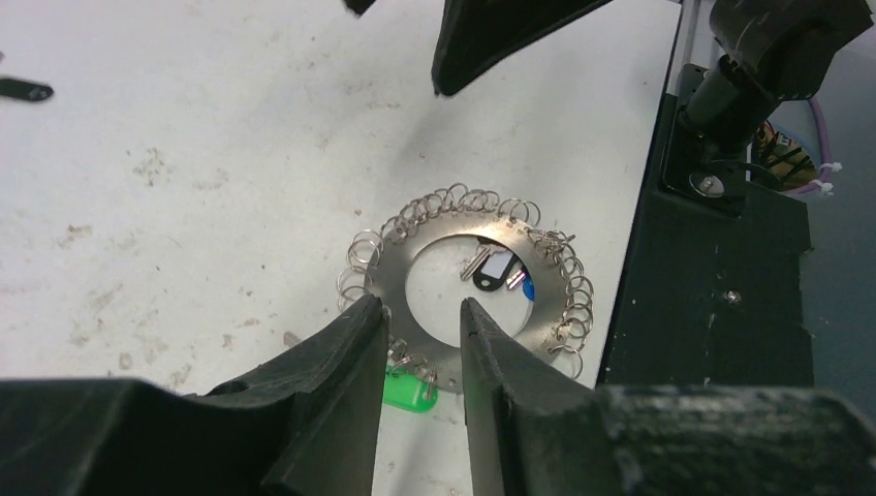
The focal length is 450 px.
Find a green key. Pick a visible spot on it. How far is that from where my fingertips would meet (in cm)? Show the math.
Where the fingertips would meet: pixel (420, 304), depth: about 14.9 cm
Green key: pixel (406, 390), depth: about 26.2 cm
Ahead = object depth - fingertip depth = 26.2 - 14.9 = 11.3 cm
Right of the fingertips: about -1.2 cm
Down from the fingertips: about 6.3 cm
Distance = sqrt(ahead^2 + right^2 + down^2) = sqrt(11.3^2 + (-1.2)^2 + 6.3^2) = 13.0 cm
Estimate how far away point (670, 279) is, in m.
0.328
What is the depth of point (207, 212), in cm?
31.6
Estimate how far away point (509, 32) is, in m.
0.173
